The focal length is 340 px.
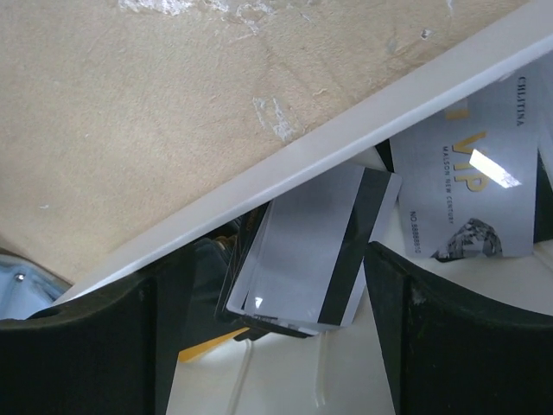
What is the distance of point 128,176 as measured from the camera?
18.5 centimetres

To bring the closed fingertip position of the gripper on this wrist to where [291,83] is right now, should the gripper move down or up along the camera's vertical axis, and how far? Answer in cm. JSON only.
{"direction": "up", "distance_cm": 7.4}

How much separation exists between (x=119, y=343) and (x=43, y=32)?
15.9 cm

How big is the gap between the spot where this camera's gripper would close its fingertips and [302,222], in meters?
0.019

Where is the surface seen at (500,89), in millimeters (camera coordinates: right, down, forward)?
(85, -48, 131)

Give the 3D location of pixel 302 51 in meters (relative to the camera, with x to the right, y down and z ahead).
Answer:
(0.009, -0.070, 0.146)

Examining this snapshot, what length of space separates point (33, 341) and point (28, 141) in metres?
0.176

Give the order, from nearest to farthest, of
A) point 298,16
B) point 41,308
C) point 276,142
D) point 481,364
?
point 481,364
point 298,16
point 276,142
point 41,308

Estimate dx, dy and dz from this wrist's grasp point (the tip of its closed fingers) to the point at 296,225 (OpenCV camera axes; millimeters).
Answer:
(8, -10, 11)

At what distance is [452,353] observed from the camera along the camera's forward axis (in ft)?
0.239

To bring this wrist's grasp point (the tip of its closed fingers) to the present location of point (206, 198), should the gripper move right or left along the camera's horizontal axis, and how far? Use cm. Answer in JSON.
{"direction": "left", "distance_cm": 3.5}

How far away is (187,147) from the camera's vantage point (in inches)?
6.80

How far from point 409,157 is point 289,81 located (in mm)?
63

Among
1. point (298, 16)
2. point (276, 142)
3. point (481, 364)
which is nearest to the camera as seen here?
point (481, 364)

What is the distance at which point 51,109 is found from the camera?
175mm

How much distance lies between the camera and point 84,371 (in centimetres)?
6.6

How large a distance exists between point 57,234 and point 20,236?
28mm

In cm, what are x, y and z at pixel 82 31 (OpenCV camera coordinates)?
(-9.3, -8.4, 15.6)

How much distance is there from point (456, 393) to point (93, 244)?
0.206 m

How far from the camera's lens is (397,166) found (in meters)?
0.151

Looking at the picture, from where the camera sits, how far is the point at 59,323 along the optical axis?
0.061 meters

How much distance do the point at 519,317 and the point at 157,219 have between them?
0.571ft

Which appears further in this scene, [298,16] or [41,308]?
[41,308]

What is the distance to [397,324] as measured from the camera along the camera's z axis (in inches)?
4.19

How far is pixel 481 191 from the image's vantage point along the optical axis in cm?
14.6

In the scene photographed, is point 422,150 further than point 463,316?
Yes

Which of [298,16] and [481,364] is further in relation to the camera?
[298,16]
